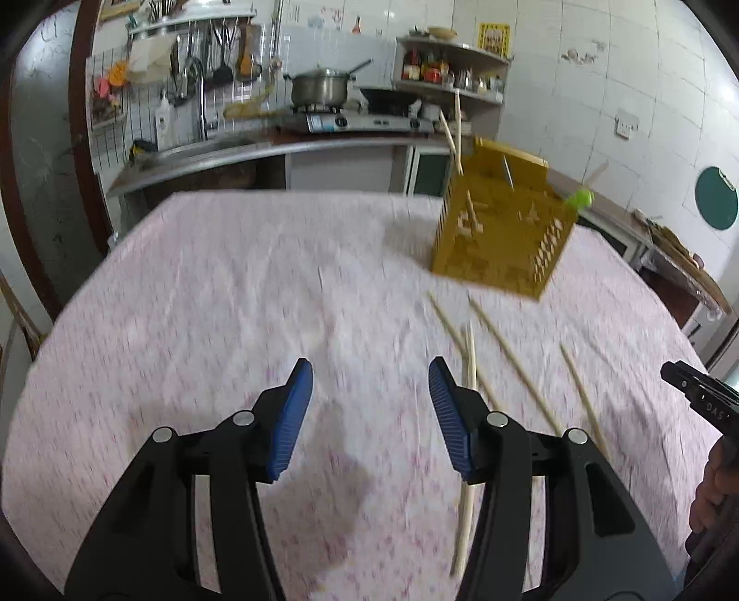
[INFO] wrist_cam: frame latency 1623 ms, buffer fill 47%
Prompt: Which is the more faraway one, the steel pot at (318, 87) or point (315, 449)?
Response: steel pot at (318, 87)

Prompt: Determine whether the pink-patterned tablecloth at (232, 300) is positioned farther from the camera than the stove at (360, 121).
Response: no

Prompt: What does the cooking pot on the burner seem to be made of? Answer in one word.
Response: Metal

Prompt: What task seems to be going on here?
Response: Sorting chopsticks into a holder

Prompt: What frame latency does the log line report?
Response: 1623 ms

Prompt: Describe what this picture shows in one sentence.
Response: A two-fingered black gripper with blue pads reaches over a table with a pink-patterned cover, where several thin sticks lie near a yellow slotted holder, with a kitchen counter and stove behind.

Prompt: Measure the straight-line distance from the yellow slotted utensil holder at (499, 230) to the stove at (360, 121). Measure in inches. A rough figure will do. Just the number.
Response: 39

